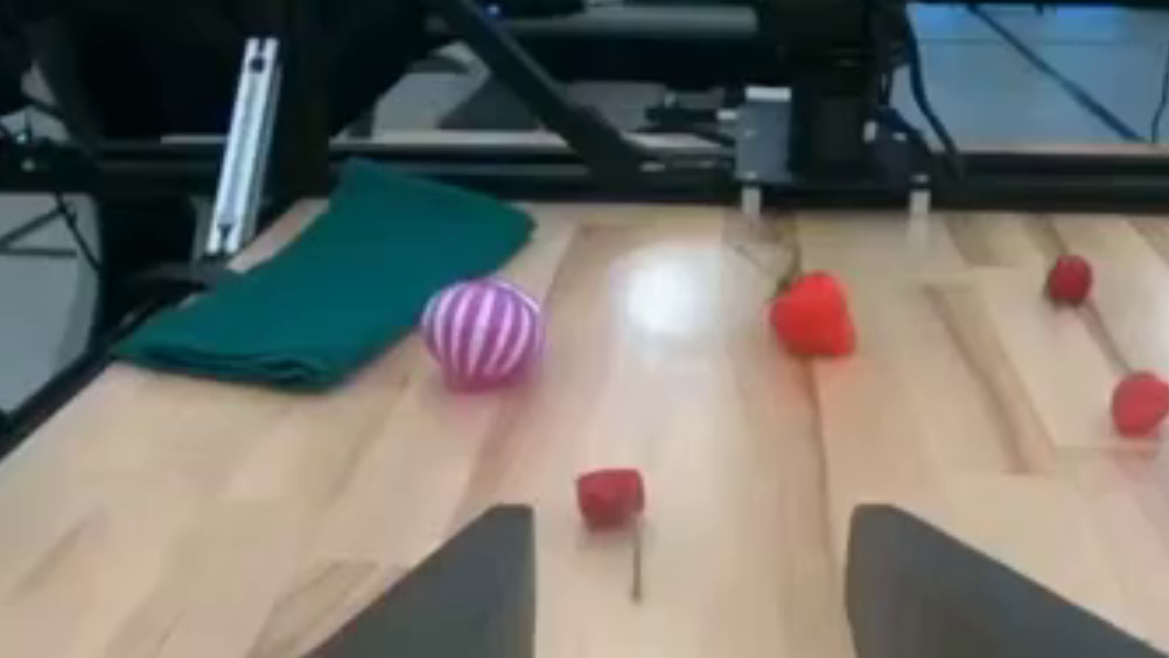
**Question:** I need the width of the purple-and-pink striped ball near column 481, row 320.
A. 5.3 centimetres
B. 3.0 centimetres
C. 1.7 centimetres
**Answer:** A

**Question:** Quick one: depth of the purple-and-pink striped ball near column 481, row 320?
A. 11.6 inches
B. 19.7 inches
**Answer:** B

